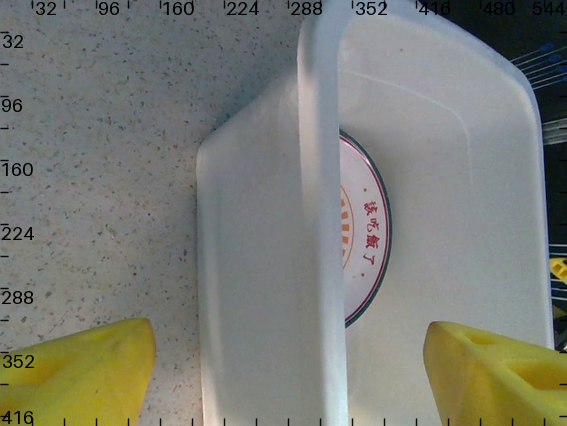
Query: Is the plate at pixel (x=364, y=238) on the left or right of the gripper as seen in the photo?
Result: Right
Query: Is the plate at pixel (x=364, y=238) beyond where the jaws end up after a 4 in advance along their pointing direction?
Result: Yes
